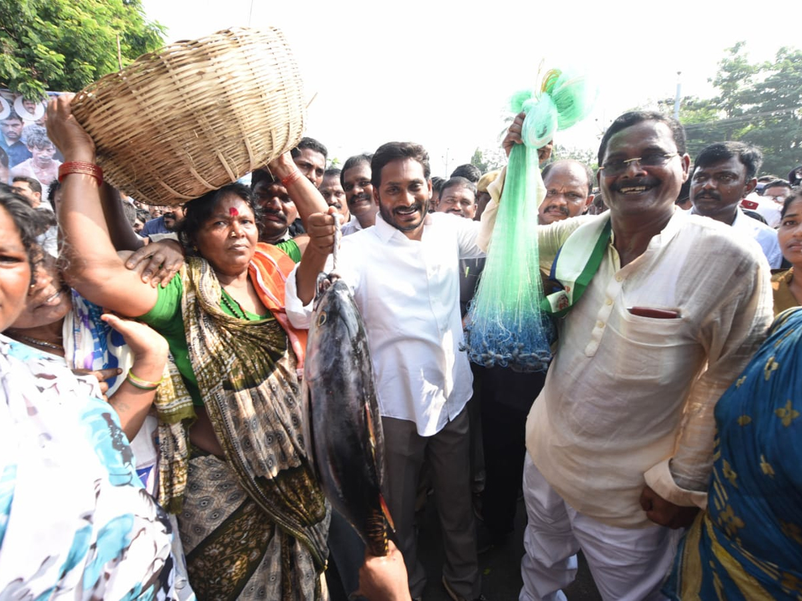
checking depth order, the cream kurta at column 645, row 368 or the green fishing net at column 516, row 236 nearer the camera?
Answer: the cream kurta
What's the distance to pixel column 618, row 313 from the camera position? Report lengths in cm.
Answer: 99.2 centimetres
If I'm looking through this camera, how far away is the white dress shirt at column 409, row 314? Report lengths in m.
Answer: 1.337 metres
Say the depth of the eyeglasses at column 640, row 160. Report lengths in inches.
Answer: 38.5 inches
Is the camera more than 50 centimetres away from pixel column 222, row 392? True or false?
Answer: true
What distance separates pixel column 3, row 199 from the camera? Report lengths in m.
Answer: 0.728 metres
